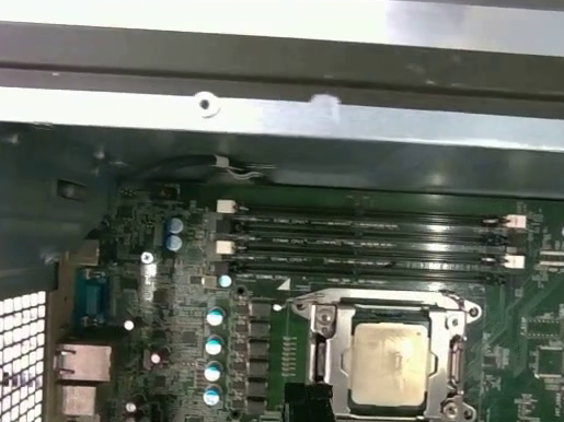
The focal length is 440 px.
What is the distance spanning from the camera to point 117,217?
228mm

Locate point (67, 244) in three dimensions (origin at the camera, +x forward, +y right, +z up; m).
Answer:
(0.165, -0.083, -0.013)

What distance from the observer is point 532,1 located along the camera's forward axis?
271 millimetres

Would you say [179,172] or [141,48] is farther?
[179,172]

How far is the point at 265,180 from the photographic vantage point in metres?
0.22

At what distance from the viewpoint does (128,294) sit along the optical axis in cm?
22.6

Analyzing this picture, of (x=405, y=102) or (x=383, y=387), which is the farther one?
(x=383, y=387)

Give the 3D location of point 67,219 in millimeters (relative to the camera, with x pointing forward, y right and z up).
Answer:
(154, -77, -3)

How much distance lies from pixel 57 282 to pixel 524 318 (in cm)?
24.0

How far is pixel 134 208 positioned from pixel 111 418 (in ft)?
0.37

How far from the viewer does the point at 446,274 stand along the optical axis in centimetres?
23.2

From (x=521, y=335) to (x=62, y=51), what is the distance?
0.25m

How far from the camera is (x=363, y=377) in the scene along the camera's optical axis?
22.1 cm

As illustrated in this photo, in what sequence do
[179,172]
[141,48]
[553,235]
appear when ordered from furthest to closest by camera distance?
[553,235], [179,172], [141,48]

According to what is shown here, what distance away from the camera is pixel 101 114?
8.3 cm

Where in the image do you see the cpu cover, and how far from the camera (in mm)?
(381, 307), 227 mm

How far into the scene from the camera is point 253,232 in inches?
8.97

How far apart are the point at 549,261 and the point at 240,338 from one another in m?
0.17
